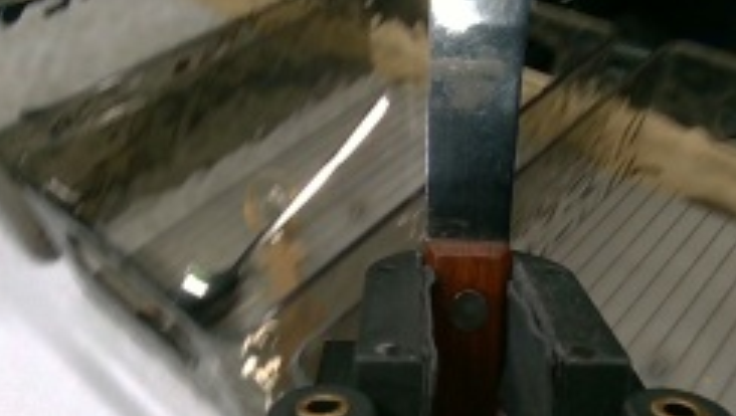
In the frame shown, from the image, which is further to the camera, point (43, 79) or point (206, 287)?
point (43, 79)

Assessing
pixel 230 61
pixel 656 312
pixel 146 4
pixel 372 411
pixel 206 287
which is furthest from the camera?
pixel 146 4

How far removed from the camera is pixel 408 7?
1.401 ft

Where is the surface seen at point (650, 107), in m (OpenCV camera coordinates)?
(0.148, -0.053, 0.342)

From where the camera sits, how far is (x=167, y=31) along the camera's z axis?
519 mm

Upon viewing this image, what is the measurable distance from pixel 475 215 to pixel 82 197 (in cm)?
29.7

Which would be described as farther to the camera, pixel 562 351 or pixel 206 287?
pixel 206 287

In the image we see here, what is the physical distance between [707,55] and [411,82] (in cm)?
19.4

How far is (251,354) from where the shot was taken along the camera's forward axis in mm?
218

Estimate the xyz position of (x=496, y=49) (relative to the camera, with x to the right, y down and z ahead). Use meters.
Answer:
(0.017, -0.021, 0.087)

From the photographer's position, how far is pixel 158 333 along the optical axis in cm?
26.9

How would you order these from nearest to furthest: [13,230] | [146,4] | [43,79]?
[13,230], [43,79], [146,4]

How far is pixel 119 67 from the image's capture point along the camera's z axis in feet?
1.645

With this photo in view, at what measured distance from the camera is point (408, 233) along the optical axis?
25.0cm

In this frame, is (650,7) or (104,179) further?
(650,7)

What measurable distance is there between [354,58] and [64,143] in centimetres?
18.8

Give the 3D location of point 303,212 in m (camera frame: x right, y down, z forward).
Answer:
(-0.035, 0.003, 0.365)

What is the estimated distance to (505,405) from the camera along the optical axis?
0.088 meters

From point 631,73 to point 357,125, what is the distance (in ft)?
0.571

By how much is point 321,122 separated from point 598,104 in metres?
0.186

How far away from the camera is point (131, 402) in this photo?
0.924 feet

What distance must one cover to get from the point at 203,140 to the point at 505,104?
310 mm

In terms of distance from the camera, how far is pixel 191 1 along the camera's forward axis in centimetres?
52.4
